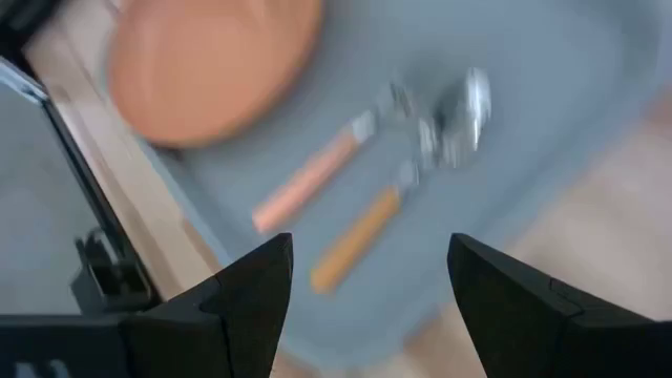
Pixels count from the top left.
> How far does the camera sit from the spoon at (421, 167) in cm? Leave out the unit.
26.6
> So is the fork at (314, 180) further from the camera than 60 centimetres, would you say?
no
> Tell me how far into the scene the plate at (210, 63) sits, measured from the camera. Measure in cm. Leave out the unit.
36.0
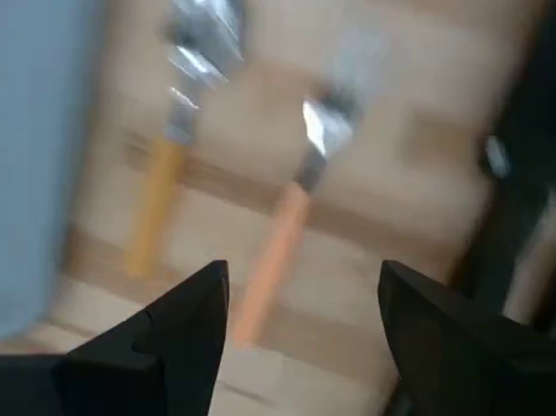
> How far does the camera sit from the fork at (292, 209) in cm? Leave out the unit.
24.4
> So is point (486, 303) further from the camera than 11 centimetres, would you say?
yes
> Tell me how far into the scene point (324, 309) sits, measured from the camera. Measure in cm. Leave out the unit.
26.2
